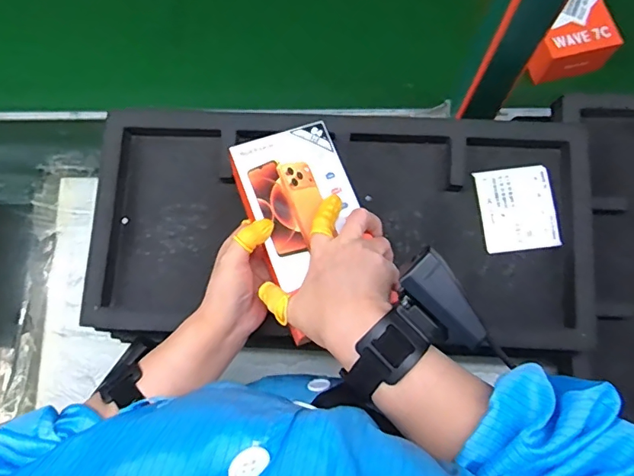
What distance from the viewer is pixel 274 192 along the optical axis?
43.6cm

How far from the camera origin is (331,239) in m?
0.400

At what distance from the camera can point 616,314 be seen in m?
0.521

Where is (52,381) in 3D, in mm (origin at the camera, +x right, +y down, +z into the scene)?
(-311, 168, 585)

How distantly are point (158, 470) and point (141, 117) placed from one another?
372 mm

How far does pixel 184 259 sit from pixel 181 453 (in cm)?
28.3

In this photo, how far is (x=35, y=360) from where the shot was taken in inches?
23.37

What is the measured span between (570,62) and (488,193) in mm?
246

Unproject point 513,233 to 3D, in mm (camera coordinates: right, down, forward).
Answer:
(195, -4, 495)

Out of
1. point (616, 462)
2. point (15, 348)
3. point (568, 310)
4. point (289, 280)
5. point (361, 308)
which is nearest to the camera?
point (616, 462)

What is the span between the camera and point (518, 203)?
498 millimetres

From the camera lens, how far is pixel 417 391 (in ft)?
1.029

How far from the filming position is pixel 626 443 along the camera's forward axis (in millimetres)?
267

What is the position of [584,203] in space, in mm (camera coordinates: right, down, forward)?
(262, -34, 487)

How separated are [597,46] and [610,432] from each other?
1.653 ft

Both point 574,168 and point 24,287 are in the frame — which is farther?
point 24,287

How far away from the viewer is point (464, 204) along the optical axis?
501 mm

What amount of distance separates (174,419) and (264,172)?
23.6cm

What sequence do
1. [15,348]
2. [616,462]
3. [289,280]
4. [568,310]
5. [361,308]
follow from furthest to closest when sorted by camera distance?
[15,348]
[568,310]
[289,280]
[361,308]
[616,462]

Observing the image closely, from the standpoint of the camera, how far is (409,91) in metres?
0.662

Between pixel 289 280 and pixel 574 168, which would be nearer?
pixel 289 280

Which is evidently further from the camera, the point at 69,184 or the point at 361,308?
the point at 69,184

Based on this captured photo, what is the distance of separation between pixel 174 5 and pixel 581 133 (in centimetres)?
64.2
